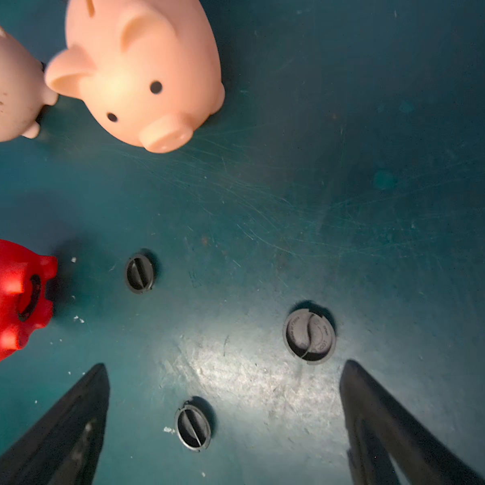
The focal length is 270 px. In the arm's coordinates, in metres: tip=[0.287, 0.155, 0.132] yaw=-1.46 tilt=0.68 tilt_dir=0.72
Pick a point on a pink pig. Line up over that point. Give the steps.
Pink pig: pixel (138, 63)
Going straight down, the gripper lands at: (287, 314)
Gap right in the picture ≈ -0.064 m
Gap up in the picture ≈ 0.145 m
Picture right, in the arm's axes = (cos(yaw), sin(yaw)) = (cos(-1.46), sin(-1.46)) = (0.111, -0.994)
Picture up, in the arm's axes = (-sin(yaw), cos(yaw)) = (0.994, 0.111)
Move = gap right × picture right + gap up × picture up = -0.064 × (0.111, -0.994) + 0.145 × (0.994, 0.111) = (0.137, 0.080) m
New position = tip + move = (0.287, 0.155) + (0.137, 0.080) = (0.424, 0.235) m
Distance to move = √(0.137² + 0.080²) = 0.159 m
Lined up to begin with (within 0.02 m)? 0.159 ≥ 0.02, so no
